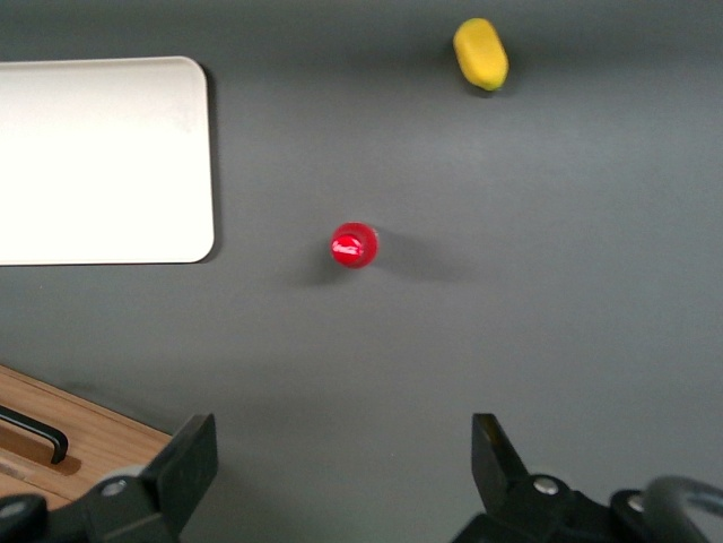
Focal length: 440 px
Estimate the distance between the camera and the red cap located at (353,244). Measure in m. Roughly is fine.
0.48
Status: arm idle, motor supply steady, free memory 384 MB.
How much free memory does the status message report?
384 MB
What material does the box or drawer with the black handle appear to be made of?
Wood
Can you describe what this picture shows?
A top-down view of a grey surface holding a white tray-like object, a small red object, a yellow lemon-like object and part of a wooden piece with a black handle, with dark gripper fingers at the bottom edge.
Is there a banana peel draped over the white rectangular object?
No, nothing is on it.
